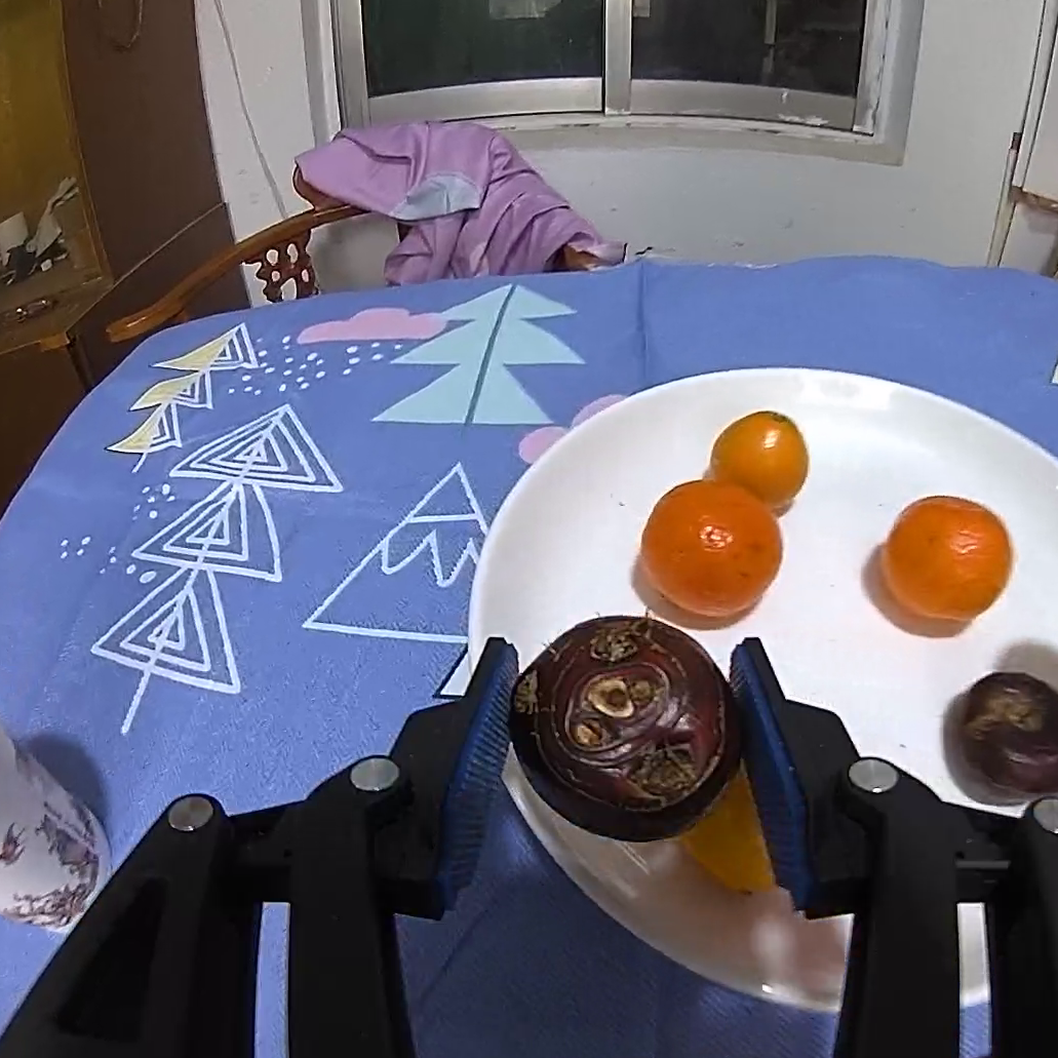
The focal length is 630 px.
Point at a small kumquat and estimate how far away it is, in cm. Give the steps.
Pixel: (761, 457)
Edges: (719, 434), (805, 477)
Apparent span = sqrt((805 - 719)^2 + (477 - 434)^2) = 96 px
Actual span: about 3.7 cm
Depth = focal length * actual span / apparent span = 630 * 3.7 / 96 = 24.3 cm
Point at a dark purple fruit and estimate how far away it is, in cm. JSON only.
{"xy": [1022, 732], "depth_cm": 14.9}
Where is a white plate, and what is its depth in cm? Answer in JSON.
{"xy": [867, 398], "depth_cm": 27.2}
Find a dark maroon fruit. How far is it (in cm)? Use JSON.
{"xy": [628, 729], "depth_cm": 9.6}
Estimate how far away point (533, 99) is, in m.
1.08
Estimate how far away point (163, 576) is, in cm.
22.2
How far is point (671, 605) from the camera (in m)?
0.21
